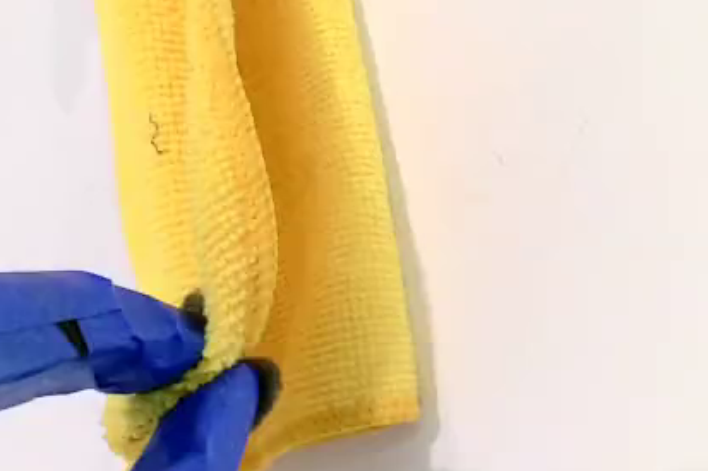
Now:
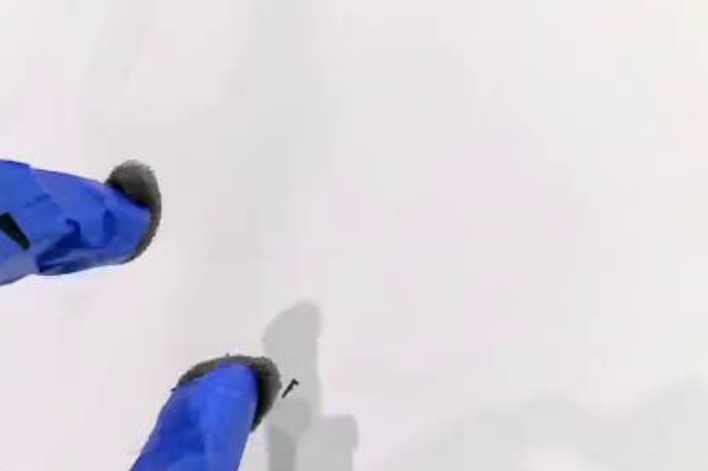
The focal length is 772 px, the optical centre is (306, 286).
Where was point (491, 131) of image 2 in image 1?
[607, 344]
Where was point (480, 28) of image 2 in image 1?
[553, 245]
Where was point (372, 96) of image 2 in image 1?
[454, 329]
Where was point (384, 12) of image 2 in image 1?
[435, 245]
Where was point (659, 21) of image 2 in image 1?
out of view
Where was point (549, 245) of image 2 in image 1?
out of view
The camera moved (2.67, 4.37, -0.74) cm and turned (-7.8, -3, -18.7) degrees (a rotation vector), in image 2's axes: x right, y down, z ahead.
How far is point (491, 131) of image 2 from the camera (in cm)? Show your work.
Match in image 1: (607, 344)
Lens distortion: small
Corrected for the turn = (607, 344) rotated by (7.8, 3, 18.7) degrees = (633, 342)
Disparity in y = 342 - 131 = 211 px
Pixels from centre = 342 - 286 = 56 px
Depth = (focal length * move down - pixels from centre * move ahead) / disparity = (772 * 4.37 - 56 * (-0.74)) / 211 = (3373.64 - (-41.44)) / 211 = 3415.08 / 211 = 16.2 cm
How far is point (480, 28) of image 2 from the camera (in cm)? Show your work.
Match in image 1: (553, 245)
Lens distortion: small
Corrected for the turn = (553, 245) rotated by (7.8, 3, 18.7) degrees = (618, 229)
Disparity in y = 229 - 28 = 201 px
Pixels from centre = 229 - 286 = -57 px
Depth = (focal length * move down - pixels from centre * move ahead) / disparity = (772 * 4.37 - (-57) * (-0.74)) / 201 = (3373.64 - 42.18) / 201 = 3331.46 / 201 = 16.6 cm
